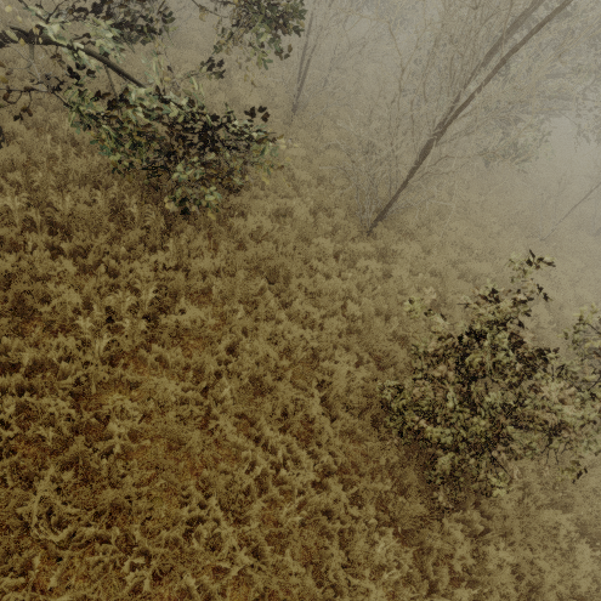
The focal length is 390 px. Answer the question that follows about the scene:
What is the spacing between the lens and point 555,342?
9.24 m

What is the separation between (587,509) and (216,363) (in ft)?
20.7

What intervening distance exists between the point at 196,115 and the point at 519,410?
616 centimetres

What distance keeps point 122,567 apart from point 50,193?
6.10m

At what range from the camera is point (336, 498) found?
5.23 meters

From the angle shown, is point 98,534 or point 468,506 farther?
point 468,506

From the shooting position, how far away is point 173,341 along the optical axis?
6187 millimetres

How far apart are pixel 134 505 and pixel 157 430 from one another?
0.93 m

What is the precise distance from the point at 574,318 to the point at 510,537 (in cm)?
726

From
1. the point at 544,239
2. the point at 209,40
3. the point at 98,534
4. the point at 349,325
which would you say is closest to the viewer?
the point at 98,534

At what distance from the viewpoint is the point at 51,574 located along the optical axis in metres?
3.83

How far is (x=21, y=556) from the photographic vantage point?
12.8ft

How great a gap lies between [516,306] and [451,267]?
5.52 m

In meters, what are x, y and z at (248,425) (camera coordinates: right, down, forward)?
(-0.77, 1.84, 5.69)

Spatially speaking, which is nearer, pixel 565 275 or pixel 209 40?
pixel 565 275

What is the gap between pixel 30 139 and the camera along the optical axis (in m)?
7.89

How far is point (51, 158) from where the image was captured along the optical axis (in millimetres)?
8066

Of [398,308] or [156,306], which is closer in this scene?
[156,306]

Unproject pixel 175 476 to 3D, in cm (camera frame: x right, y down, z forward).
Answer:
(-152, 214, 470)

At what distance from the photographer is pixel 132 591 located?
13.2ft

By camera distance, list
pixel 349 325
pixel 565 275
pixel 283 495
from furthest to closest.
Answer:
pixel 565 275
pixel 349 325
pixel 283 495

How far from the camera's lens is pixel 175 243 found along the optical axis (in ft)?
22.4

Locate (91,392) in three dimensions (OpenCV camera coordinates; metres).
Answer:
(-2.77, 1.23, 5.13)
